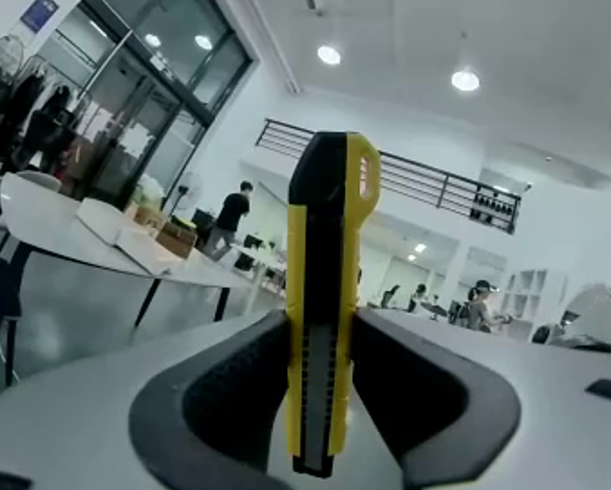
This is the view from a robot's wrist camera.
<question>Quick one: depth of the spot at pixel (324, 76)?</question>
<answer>approximately 6.23 m</answer>
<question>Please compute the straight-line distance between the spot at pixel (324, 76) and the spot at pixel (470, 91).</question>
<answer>approximately 3.72 m</answer>
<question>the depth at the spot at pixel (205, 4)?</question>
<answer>approximately 3.75 m</answer>
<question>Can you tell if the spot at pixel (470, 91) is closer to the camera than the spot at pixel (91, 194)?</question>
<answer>nope</answer>
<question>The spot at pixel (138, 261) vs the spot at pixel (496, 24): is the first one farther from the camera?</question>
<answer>nope</answer>
